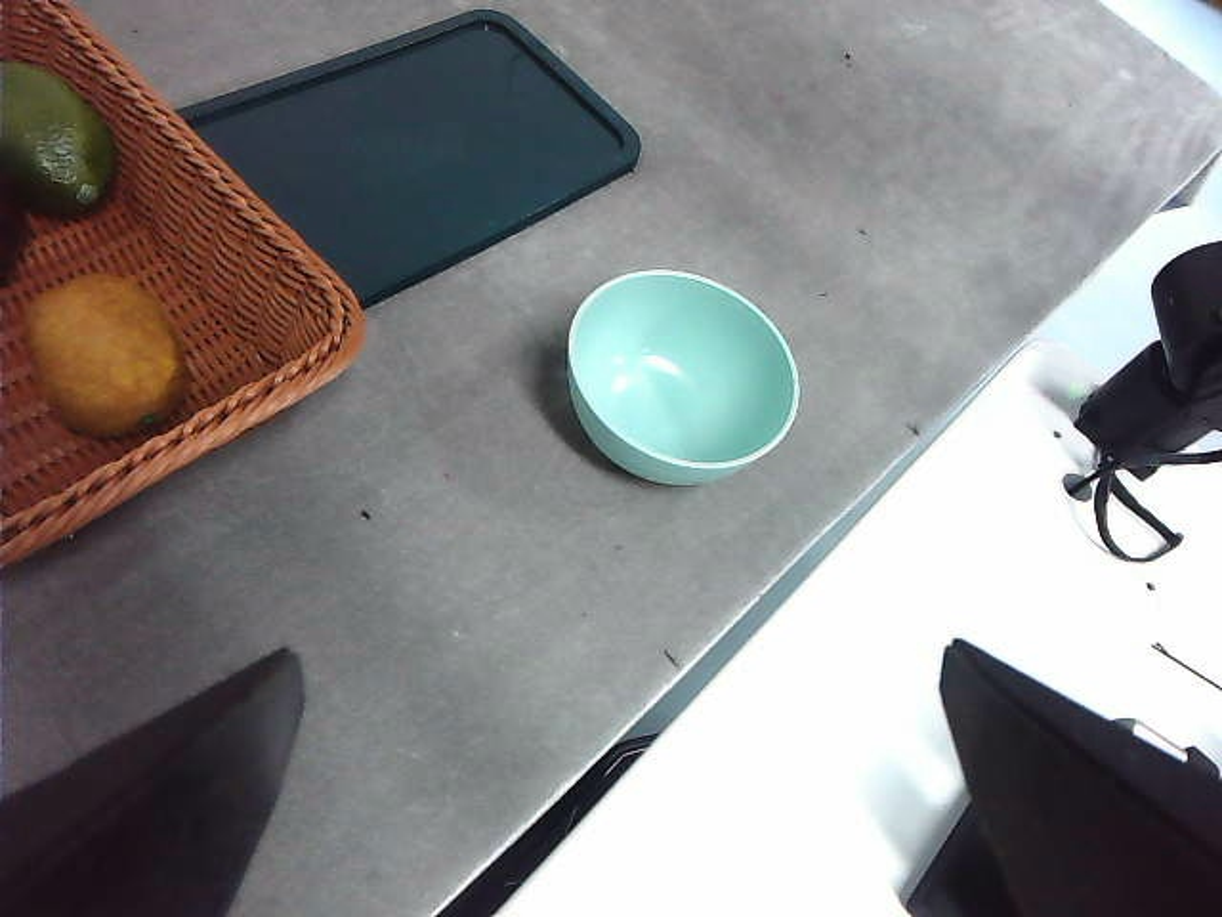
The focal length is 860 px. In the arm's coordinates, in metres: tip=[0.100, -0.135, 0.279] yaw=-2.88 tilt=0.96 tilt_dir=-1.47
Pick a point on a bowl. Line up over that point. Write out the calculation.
Bowl: at (680, 371)
Spot straight below the gripper: (484, 906)
Gap right in the picture ~ 0.085 m
Gap up in the picture ~ 0.264 m
Picture right, in the arm's axes = (cos(yaw), sin(yaw)) = (cos(-2.88), sin(-2.88)) = (-0.966, -0.259)
Picture up, in the arm's axes = (-sin(yaw), cos(yaw)) = (0.259, -0.966)
Move = gap right * picture right + gap up * picture up = 0.085 * (-0.966, -0.259) + 0.264 * (0.259, -0.966) = (-0.014, -0.277) m
Goal = tip + move = (0.100, -0.135) + (-0.014, -0.277) = (0.086, -0.412) m
Distance to move = sqrt((-0.014)**2 + (-0.277)**2) = 0.277 m
Already lined up (within 0.02 m)? 0.277 >= 0.02, so no
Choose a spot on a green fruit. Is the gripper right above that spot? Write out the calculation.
Green fruit: at (58, 148)
Spot straight below the gripper: (484, 906)
Gap right in the picture ~ -0.224 m
Gap up in the picture ~ 0.296 m
Picture right, in the arm's axes = (cos(yaw), sin(yaw)) = (cos(-2.88), sin(-2.88)) = (-0.966, -0.259)
Picture up, in the arm's axes = (-sin(yaw), cos(yaw)) = (0.259, -0.966)
Move = gap right * picture right + gap up * picture up = -0.224 * (-0.966, -0.259) + 0.296 * (0.259, -0.966) = (0.293, -0.228) m
Goal = tip + move = (0.100, -0.135) + (0.293, -0.228) = (0.393, -0.363) m
Distance to move = sqrt(0.293**2 + (-0.228)**2) = 0.371 m
Lined up (within 0.02 m)? 0.371 >= 0.02, so no
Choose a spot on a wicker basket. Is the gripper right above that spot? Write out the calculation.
Wicker basket: at (264, 316)
Spot straight below the gripper: (484, 906)
Gap right in the picture ~ -0.127 m
Gap up in the picture ~ 0.243 m
Picture right, in the arm's axes = (cos(yaw), sin(yaw)) = (cos(-2.88), sin(-2.88)) = (-0.966, -0.259)
Picture up, in the arm's axes = (-sin(yaw), cos(yaw)) = (0.259, -0.966)
Move = gap right * picture right + gap up * picture up = -0.127 * (-0.966, -0.259) + 0.243 * (0.259, -0.966) = (0.186, -0.202) m
Goal = tip + move = (0.100, -0.135) + (0.186, -0.202) = (0.286, -0.337) m
Distance to move = sqrt(0.186**2 + (-0.202)**2) = 0.275 m
Lined up (within 0.02 m)? 0.275 >= 0.02, so no
